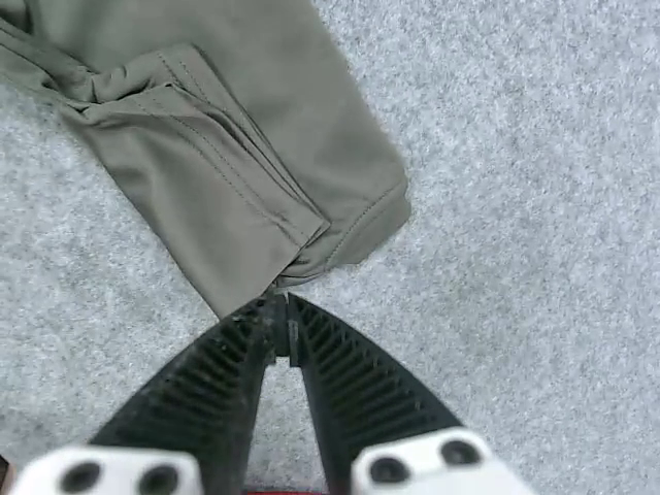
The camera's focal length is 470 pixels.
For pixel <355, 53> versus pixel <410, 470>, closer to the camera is pixel <410, 470>.
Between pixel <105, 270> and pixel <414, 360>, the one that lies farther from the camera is pixel <414, 360>.
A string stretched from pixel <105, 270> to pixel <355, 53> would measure 18.1 cm.
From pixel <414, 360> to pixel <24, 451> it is 24.3 cm.
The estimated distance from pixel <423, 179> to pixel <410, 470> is 23.3 cm.
